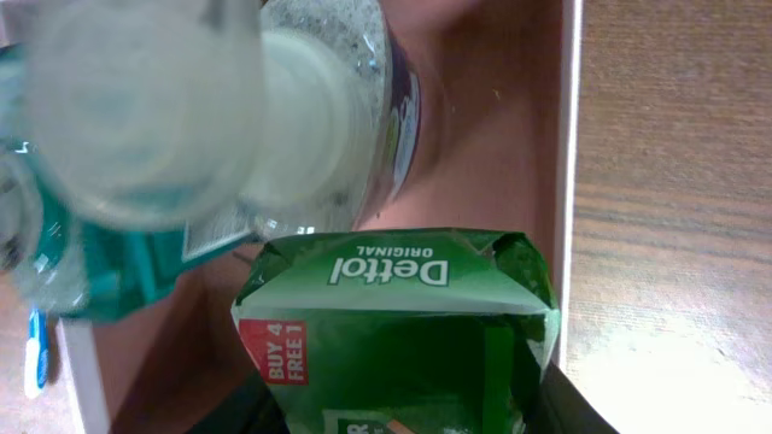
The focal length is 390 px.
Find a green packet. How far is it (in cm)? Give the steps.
Position in the image: (398, 321)
Endpoints: (239, 331), (557, 331)
Span in the image = 557 - 239 = 318 px
True span ~ 5.1 cm
Depth = focal length * true span / span in the image = 390 * 5.1 / 318 = 6.3 cm
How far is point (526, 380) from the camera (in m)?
0.062
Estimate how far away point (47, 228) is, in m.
0.094
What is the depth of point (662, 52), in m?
0.181
